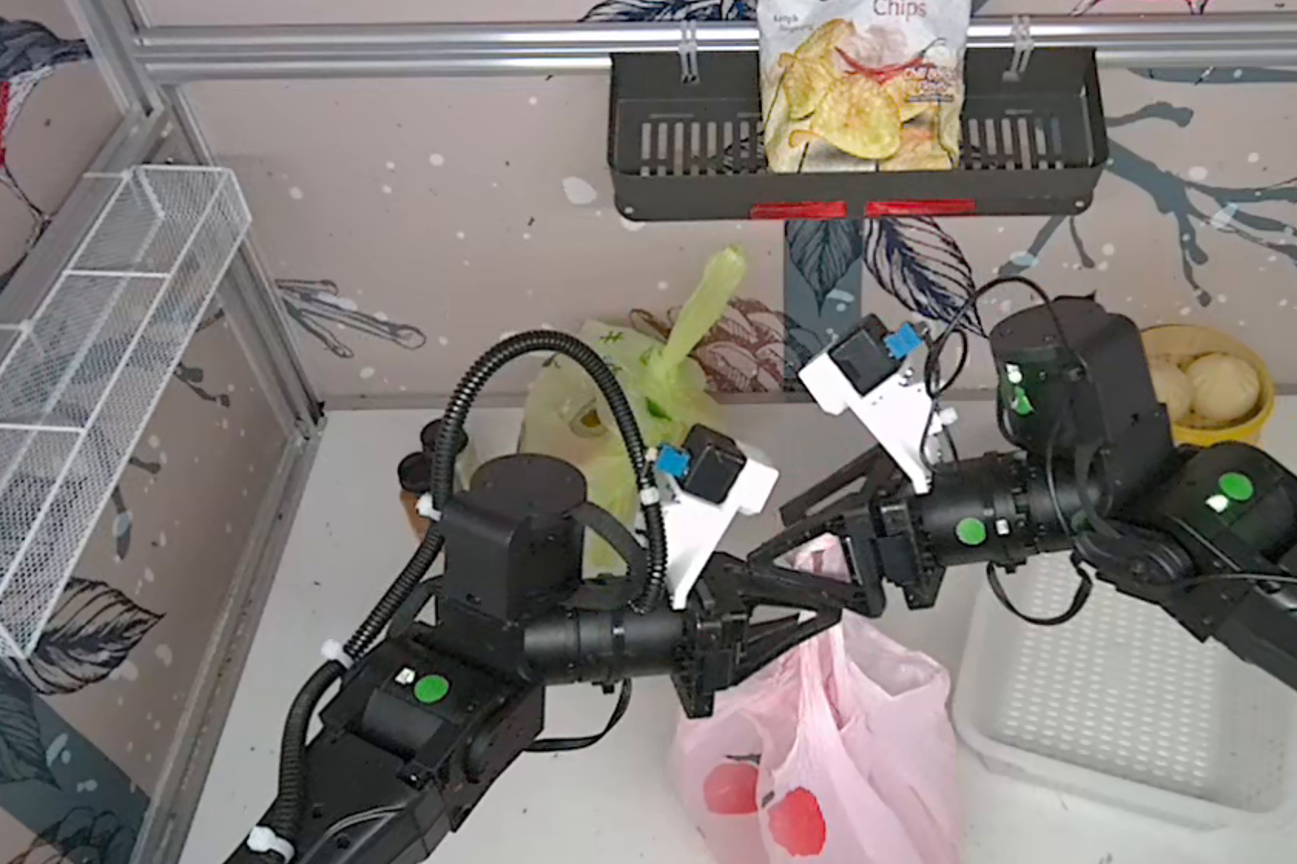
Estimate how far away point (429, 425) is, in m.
1.084
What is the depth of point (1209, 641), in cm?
52.5
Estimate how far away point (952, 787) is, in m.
0.735
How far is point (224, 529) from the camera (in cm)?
114.3
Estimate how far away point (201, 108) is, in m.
1.013
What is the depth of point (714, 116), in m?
0.959
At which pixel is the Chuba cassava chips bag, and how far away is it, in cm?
(861, 53), 86.6 cm
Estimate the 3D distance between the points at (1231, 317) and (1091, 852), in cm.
62.4
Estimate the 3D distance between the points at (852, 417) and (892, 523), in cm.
6.1
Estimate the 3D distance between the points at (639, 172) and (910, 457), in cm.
47.8
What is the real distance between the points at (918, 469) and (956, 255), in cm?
63.9
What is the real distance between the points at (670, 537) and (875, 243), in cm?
65.5
